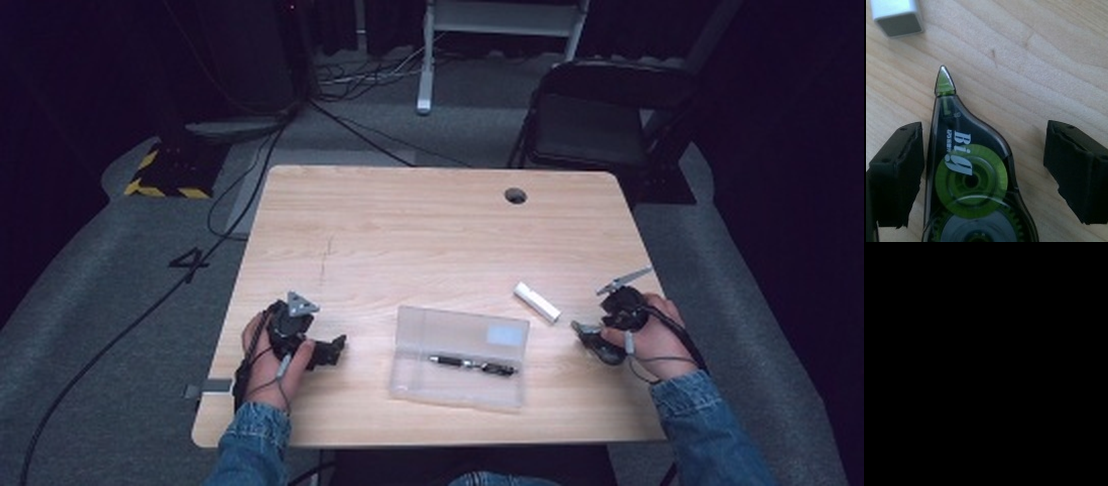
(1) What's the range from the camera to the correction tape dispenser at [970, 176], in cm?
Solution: Roughly 9.1 cm.
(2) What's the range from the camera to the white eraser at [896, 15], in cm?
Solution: Roughly 9.1 cm.
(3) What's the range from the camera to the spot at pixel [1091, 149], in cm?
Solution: Roughly 7.0 cm.
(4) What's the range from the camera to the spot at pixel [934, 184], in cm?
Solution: Roughly 8.1 cm.
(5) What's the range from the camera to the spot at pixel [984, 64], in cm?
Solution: Roughly 11.2 cm.
